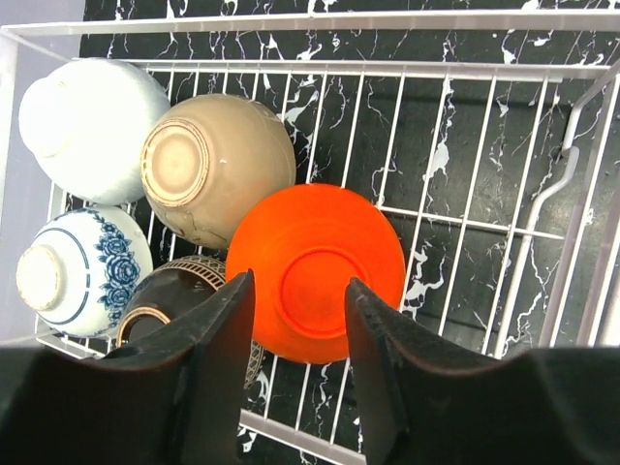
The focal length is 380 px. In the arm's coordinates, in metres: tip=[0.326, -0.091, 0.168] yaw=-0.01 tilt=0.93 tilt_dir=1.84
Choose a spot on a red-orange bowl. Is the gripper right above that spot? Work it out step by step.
Red-orange bowl: at (313, 236)
Where the gripper would land: (329, 273)
Error right in the picture ≈ -0.009 m
Error up in the picture ≈ 0.019 m
Picture right, in the arm's axes = (cos(yaw), sin(yaw)) = (cos(-0.01), sin(-0.01)) = (1.000, -0.010)
Picture up, in the arm's axes = (-sin(yaw), cos(yaw)) = (0.010, 1.000)
Move = error right × picture right + error up × picture up = -0.009 × (1.000, -0.010) + 0.019 × (0.010, 1.000) = (-0.009, 0.019) m
Goal = tip + move = (0.326, -0.091) + (-0.009, 0.019) = (0.317, -0.072) m
Distance to move = √((-0.009)² + 0.019²) = 0.021 m
Lined up (within 0.02 m)? 0.021 ≥ 0.02, so no
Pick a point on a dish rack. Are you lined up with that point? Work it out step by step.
Dish rack: at (330, 21)
Where the gripper would land: (329, 273)
Error right in the picture ≈ 0.001 m
Error up in the picture ≈ 0.127 m
Picture right, in the arm's axes = (cos(yaw), sin(yaw)) = (cos(-0.01), sin(-0.01)) = (1.000, -0.010)
Picture up, in the arm's axes = (-sin(yaw), cos(yaw)) = (0.010, 1.000)
Move = error right × picture right + error up × picture up = 0.001 × (1.000, -0.010) + 0.127 × (0.010, 1.000) = (0.002, 0.127) m
Goal = tip + move = (0.326, -0.091) + (0.002, 0.127) = (0.328, 0.036) m
Distance to move = √(0.002² + 0.127²) = 0.127 m
Lined up (within 0.02 m)? 0.127 ≥ 0.02, so no
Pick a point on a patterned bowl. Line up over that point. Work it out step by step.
Patterned bowl: at (84, 263)
Where the gripper would land: (329, 273)
Error right in the picture ≈ -0.195 m
Error up in the picture ≈ -0.002 m
Picture right, in the arm's axes = (cos(yaw), sin(yaw)) = (cos(-0.01), sin(-0.01)) = (1.000, -0.010)
Picture up, in the arm's axes = (-sin(yaw), cos(yaw)) = (0.010, 1.000)
Move = error right × picture right + error up × picture up = -0.195 × (1.000, -0.010) + (-0.002) × (0.010, 1.000) = (-0.195, 0.000) m
Goal = tip + move = (0.326, -0.091) + (-0.195, 0.000) = (0.131, -0.091) m
Distance to move = √((-0.195)² + 0.000²) = 0.195 m
Lined up to begin with (within 0.02 m)? 0.195 ≥ 0.02, so no
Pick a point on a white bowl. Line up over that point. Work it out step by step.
White bowl: at (89, 115)
Where the gripper would land: (329, 273)
Error right in the picture ≈ -0.176 m
Error up in the picture ≈ 0.102 m
Picture right, in the arm's axes = (cos(yaw), sin(yaw)) = (cos(-0.01), sin(-0.01)) = (1.000, -0.010)
Picture up, in the arm's axes = (-sin(yaw), cos(yaw)) = (0.010, 1.000)
Move = error right × picture right + error up × picture up = -0.176 × (1.000, -0.010) + 0.102 × (0.010, 1.000) = (-0.175, 0.104) m
Goal = tip + move = (0.326, -0.091) + (-0.175, 0.104) = (0.151, 0.013) m
Distance to move = √((-0.175)² + 0.104²) = 0.204 m
Lined up to begin with (within 0.02 m)? 0.204 ≥ 0.02, so no
